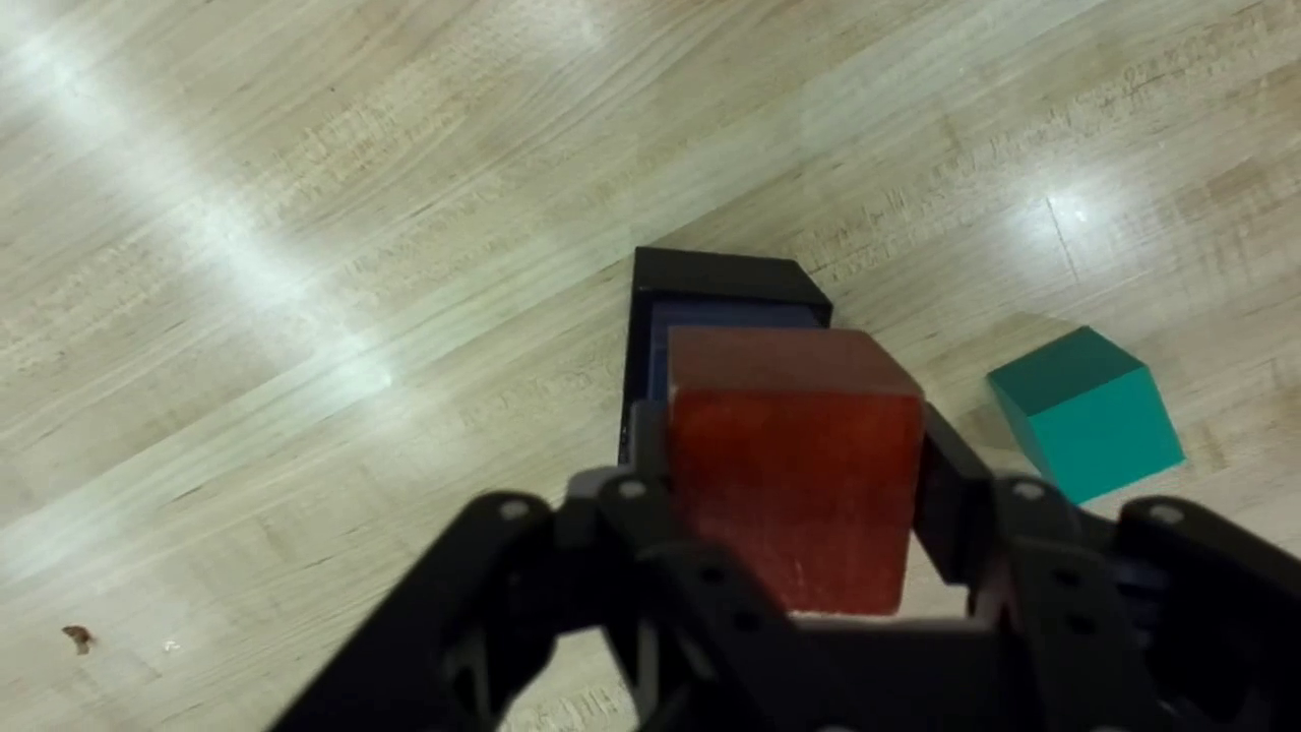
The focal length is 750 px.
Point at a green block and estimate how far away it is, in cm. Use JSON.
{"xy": [1105, 433], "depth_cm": 27.8}
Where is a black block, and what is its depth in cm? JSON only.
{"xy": [727, 271], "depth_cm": 27.5}
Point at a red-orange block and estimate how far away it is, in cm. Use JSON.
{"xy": [797, 498], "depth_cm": 14.8}
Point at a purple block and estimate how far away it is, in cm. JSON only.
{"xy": [732, 312], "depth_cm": 23.8}
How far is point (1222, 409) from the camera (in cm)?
32.6
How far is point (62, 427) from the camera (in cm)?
34.1
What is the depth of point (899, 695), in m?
0.083
